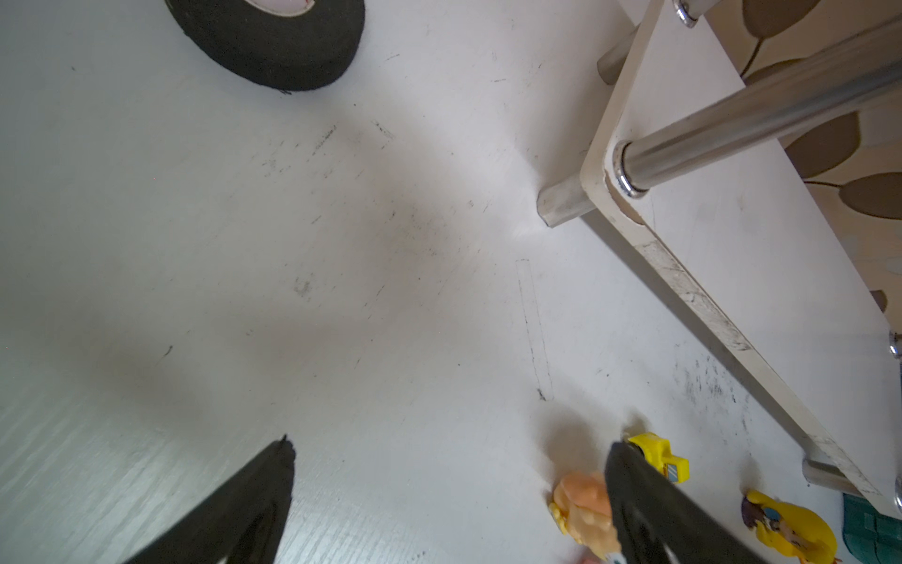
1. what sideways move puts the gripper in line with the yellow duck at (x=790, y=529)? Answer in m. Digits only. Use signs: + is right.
+0.311
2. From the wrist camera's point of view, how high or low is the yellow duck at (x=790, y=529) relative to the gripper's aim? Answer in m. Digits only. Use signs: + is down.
+0.231
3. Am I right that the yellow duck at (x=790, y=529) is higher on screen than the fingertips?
no
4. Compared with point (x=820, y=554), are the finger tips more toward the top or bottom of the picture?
top
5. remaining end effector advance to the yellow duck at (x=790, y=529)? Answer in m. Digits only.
0.097
